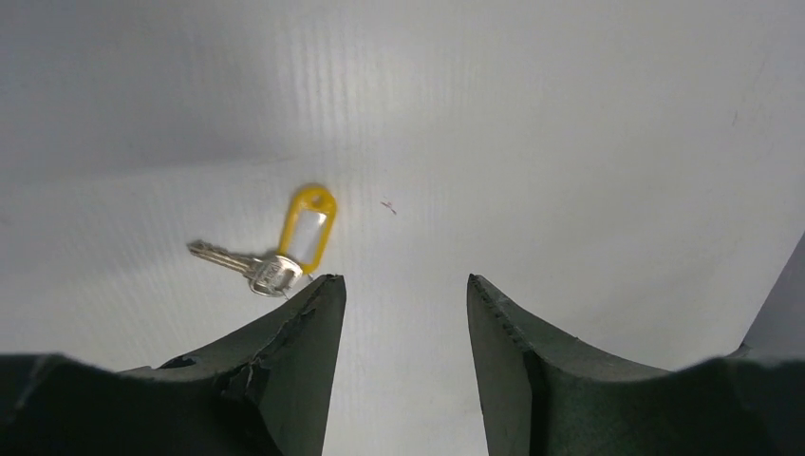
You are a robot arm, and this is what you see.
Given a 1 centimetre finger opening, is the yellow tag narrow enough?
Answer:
No.
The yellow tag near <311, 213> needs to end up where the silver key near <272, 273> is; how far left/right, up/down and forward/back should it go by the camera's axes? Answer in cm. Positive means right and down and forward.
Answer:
-2.2, 3.1, 0.6
